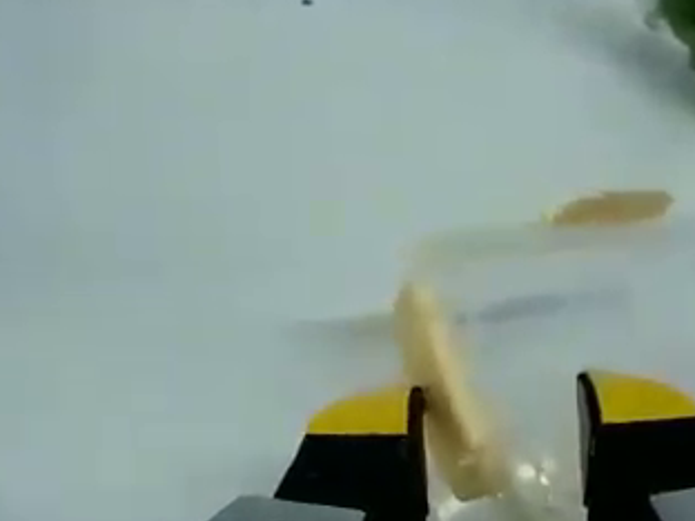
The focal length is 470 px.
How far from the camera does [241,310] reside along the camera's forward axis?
19.9cm

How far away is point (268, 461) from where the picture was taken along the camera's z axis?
163 millimetres

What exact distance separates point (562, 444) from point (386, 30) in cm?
34.8

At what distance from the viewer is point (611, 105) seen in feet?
1.302

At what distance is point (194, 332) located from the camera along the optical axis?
18.8 cm

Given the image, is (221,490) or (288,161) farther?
(288,161)

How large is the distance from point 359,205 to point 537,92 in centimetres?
23.6

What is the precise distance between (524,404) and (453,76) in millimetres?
266

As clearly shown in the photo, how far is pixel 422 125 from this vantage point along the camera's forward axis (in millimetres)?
302

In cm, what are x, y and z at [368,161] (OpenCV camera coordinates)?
(1.2, -5.7, 27.0)

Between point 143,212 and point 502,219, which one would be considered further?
point 502,219

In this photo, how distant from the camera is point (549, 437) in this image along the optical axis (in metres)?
0.185

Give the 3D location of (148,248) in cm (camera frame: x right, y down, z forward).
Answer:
(-9.3, -0.1, 20.4)

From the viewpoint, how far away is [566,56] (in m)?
0.445

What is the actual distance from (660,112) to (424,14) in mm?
293

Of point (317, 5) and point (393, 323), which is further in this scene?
point (317, 5)

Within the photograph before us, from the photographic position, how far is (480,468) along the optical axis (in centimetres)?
10.7

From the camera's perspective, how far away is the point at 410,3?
0.426 meters

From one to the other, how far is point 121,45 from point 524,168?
30.0cm

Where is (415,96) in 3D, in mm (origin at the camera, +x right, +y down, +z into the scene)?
(46, -117, 321)

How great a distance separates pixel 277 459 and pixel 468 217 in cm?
16.8

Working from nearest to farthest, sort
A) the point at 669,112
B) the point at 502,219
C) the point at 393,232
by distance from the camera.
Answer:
the point at 393,232 < the point at 502,219 < the point at 669,112

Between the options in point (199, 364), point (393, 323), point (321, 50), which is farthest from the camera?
point (321, 50)
